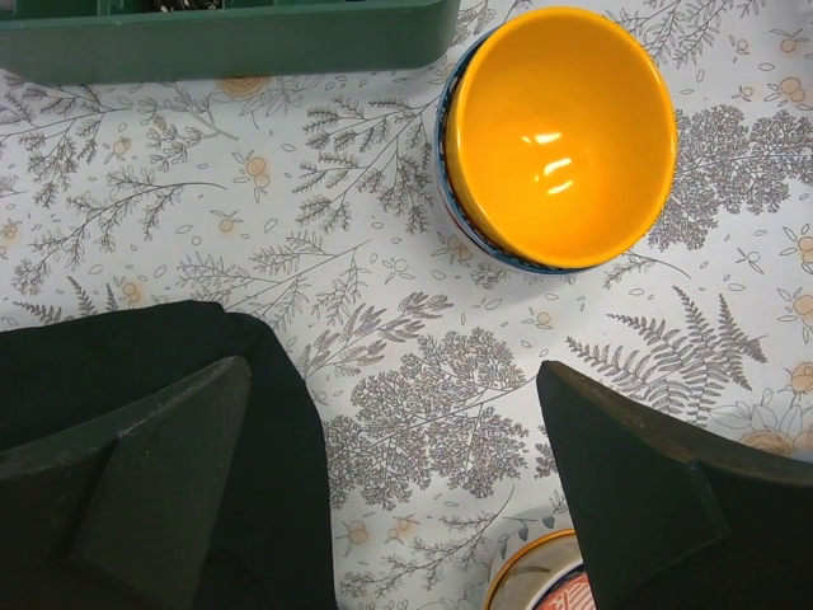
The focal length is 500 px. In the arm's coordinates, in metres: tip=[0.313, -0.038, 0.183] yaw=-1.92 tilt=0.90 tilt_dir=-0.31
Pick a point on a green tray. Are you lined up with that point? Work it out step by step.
Green tray: at (55, 41)
Spot straight below the gripper: (408, 345)
Gap right in the image ≈ -0.185 m
Gap up in the image ≈ 0.163 m
Image right, in the arm's axes = (cos(yaw), sin(yaw)) = (cos(-1.92), sin(-1.92)) = (-0.342, -0.940)
Image up, in the arm's axes = (-sin(yaw), cos(yaw)) = (0.940, -0.342)
Move = gap right × image right + gap up × image up = -0.185 × (-0.342, -0.940) + 0.163 × (0.940, -0.342) = (0.216, 0.118) m
Target = tip + move = (0.313, -0.038) + (0.216, 0.118) = (0.529, 0.080) m
Length of the move = √(0.216² + 0.118²) = 0.246 m
Lined up (within 0.02 m)? 0.246 ≥ 0.02, so no
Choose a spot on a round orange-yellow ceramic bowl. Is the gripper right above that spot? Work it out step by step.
Round orange-yellow ceramic bowl: at (560, 140)
Spot straight below the gripper: (408, 345)
Gap right in the image ≈ 0.078 m
Gap up in the image ≈ 0.106 m
Image right, in the arm's axes = (cos(yaw), sin(yaw)) = (cos(-1.92), sin(-1.92)) = (-0.342, -0.940)
Image up, in the arm's axes = (-sin(yaw), cos(yaw)) = (0.940, -0.342)
Move = gap right × image right + gap up × image up = 0.078 × (-0.342, -0.940) + 0.106 × (0.940, -0.342) = (0.073, -0.110) m
Target = tip + move = (0.313, -0.038) + (0.073, -0.110) = (0.386, -0.148) m
Length of the move = √(0.073² + (-0.110)²) = 0.132 m
Lined up (within 0.02 m)? 0.132 ≥ 0.02, so no
